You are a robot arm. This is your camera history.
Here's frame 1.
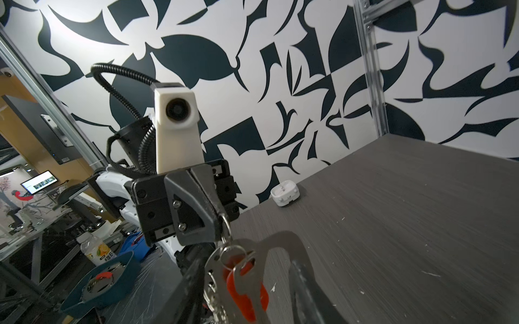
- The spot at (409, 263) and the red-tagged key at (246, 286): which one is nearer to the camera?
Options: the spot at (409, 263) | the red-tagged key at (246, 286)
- the red-tagged key at (246, 286)
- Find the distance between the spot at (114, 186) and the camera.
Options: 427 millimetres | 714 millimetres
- 427 millimetres
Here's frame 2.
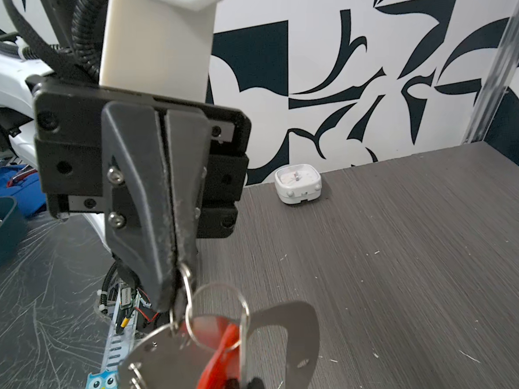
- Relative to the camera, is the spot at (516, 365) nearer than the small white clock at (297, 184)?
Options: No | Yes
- Yes
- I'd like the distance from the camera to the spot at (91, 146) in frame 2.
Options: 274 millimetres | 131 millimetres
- 131 millimetres
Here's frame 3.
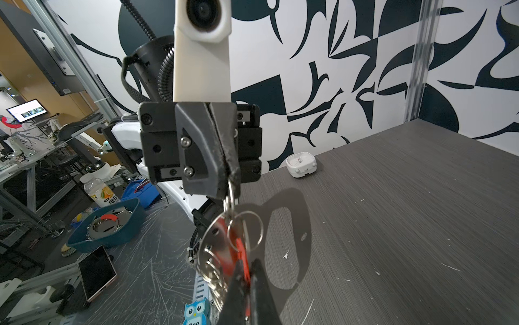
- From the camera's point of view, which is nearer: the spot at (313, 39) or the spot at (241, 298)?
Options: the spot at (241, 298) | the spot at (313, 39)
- the spot at (241, 298)
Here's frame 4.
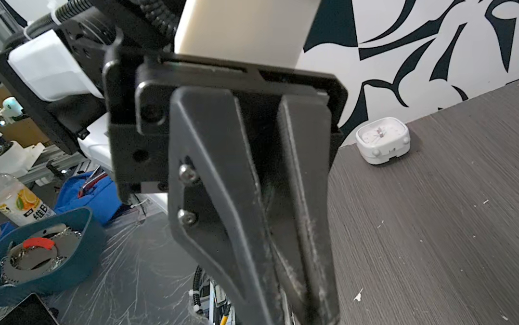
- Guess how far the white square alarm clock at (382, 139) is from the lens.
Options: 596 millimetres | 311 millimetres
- 596 millimetres
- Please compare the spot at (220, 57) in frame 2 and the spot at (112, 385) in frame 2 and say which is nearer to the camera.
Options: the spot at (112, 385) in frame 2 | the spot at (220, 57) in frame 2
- the spot at (112, 385) in frame 2
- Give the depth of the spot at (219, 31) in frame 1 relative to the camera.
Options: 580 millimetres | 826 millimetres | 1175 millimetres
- 580 millimetres
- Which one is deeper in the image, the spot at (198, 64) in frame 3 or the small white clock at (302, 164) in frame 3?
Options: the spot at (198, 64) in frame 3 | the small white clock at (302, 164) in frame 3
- the small white clock at (302, 164) in frame 3
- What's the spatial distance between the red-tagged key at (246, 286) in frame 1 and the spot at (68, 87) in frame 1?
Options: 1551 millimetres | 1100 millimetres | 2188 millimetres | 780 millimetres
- 780 millimetres
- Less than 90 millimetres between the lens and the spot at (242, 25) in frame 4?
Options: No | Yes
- No
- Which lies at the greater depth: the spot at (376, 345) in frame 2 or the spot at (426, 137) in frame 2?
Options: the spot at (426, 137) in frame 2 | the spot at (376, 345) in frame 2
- the spot at (426, 137) in frame 2
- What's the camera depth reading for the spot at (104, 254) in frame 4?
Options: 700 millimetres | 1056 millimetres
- 700 millimetres
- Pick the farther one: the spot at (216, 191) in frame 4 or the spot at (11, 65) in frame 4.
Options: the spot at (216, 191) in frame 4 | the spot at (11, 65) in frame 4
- the spot at (11, 65) in frame 4
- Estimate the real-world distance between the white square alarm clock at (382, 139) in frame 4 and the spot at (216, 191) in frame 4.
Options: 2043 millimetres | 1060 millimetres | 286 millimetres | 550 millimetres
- 550 millimetres
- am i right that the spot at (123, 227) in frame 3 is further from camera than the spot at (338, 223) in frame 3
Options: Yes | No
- Yes
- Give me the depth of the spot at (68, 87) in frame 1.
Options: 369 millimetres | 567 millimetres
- 567 millimetres
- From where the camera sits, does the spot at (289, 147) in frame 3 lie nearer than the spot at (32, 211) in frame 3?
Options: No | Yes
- Yes
